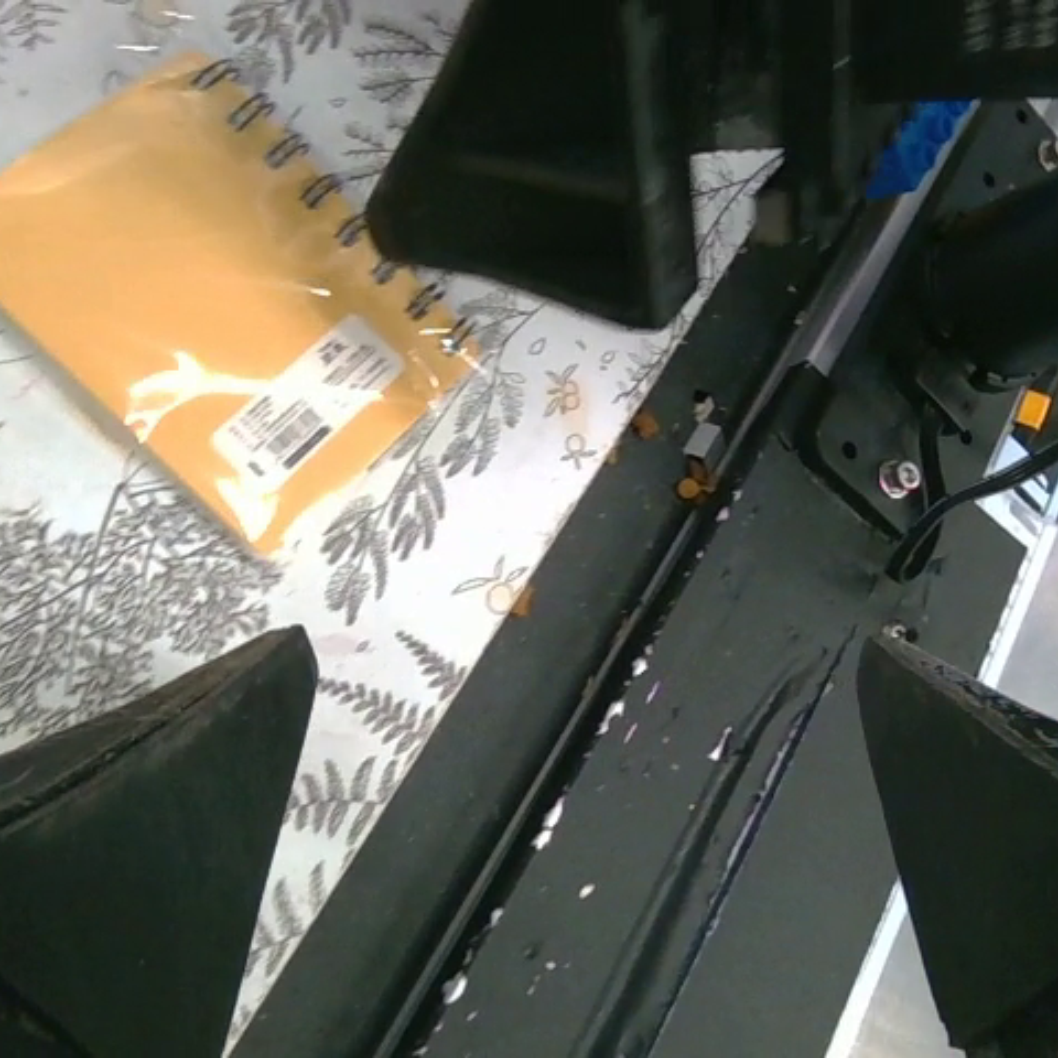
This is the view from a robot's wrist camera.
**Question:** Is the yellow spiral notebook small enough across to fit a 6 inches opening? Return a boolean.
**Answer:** True

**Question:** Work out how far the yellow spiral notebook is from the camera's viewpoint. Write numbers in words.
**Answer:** Nine inches

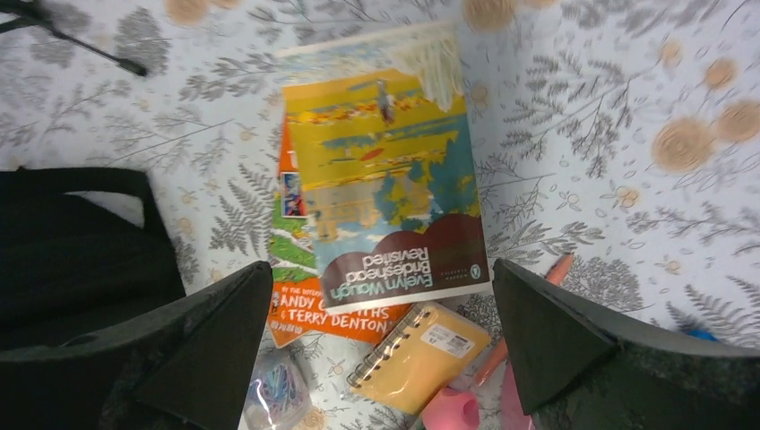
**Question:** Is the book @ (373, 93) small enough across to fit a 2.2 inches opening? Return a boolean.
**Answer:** False

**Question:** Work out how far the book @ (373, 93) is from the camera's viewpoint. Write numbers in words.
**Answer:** Eleven inches

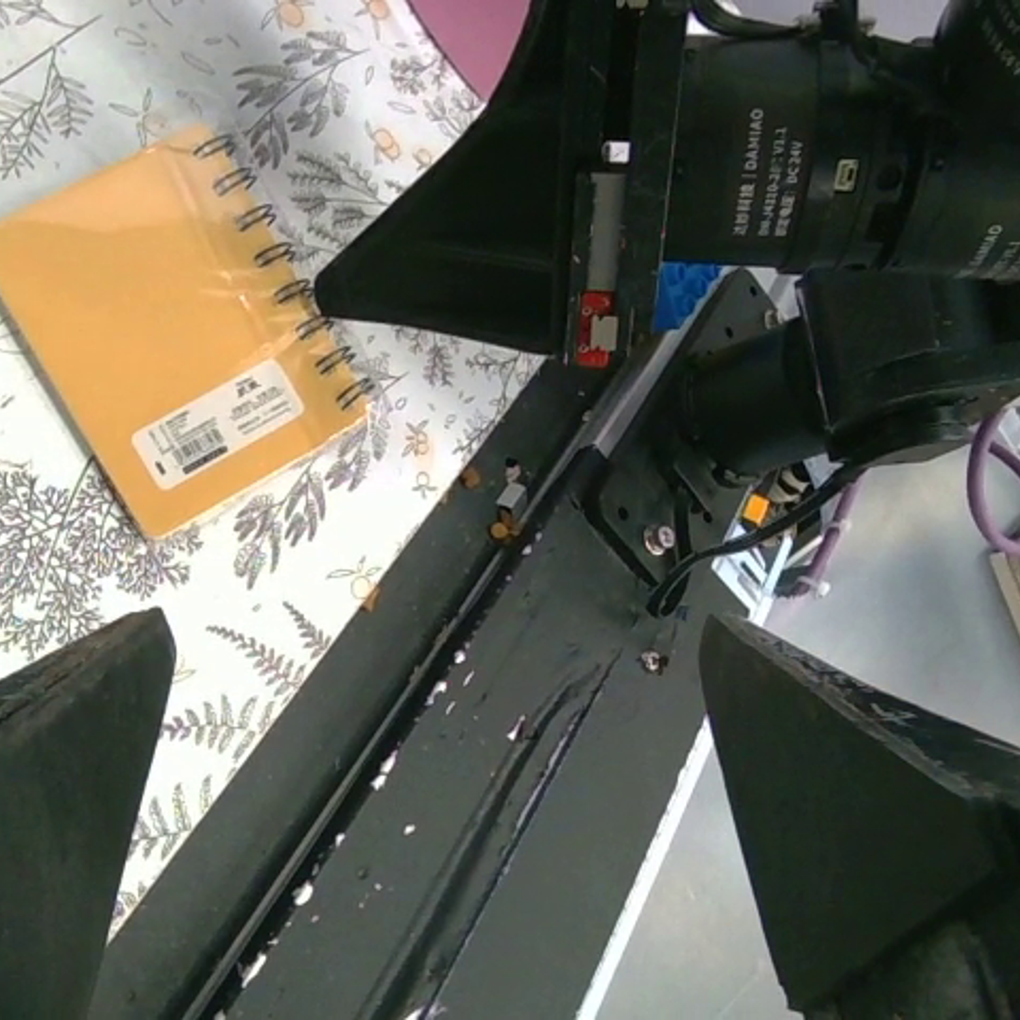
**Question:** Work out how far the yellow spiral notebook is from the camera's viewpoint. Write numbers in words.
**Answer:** Eleven inches

